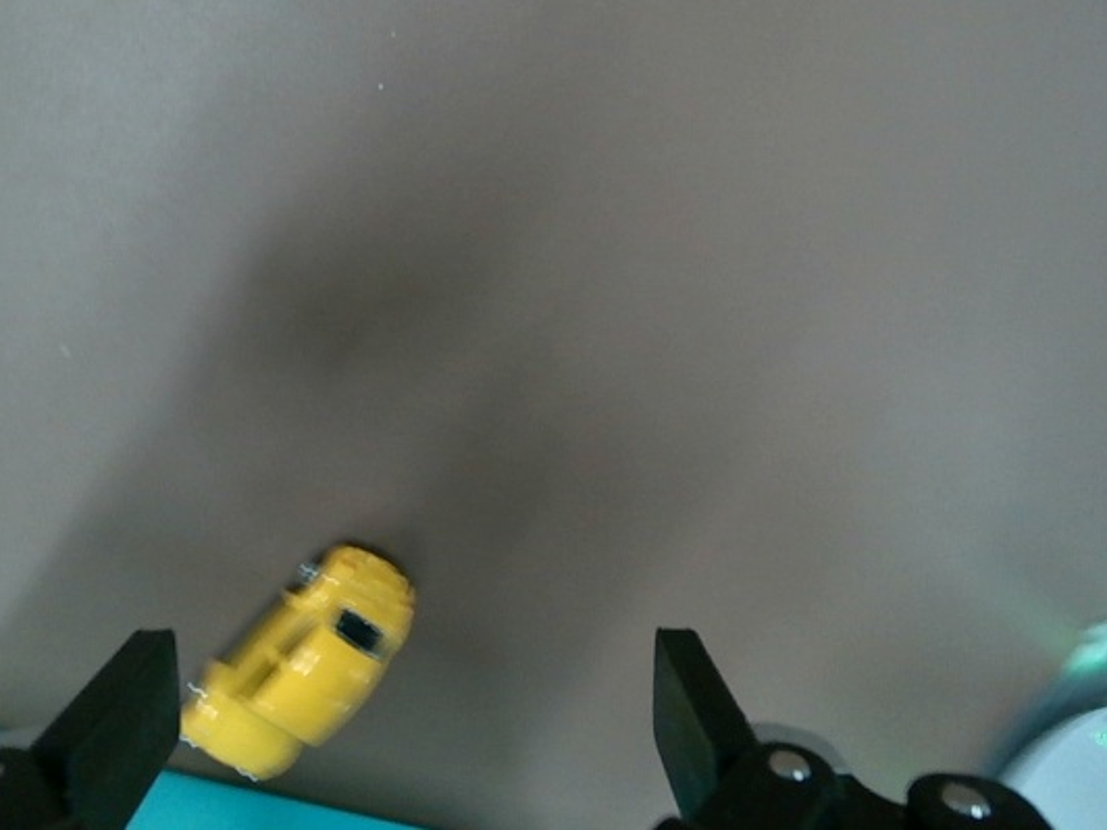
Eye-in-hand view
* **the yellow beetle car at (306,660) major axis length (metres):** 0.098
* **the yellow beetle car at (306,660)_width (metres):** 0.055
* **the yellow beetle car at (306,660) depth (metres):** 0.298
